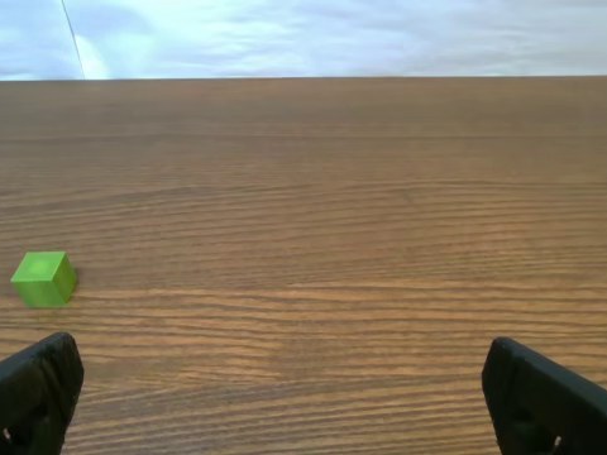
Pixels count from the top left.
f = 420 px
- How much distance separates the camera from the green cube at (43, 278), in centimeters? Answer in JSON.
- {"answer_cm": 26}
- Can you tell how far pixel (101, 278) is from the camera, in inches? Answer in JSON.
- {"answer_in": 11}
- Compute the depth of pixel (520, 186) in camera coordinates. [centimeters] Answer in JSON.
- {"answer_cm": 40}
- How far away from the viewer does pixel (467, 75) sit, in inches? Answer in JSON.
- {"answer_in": 24}
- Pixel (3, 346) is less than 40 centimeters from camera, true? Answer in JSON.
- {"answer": true}
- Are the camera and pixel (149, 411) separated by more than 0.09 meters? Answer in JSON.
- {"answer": true}
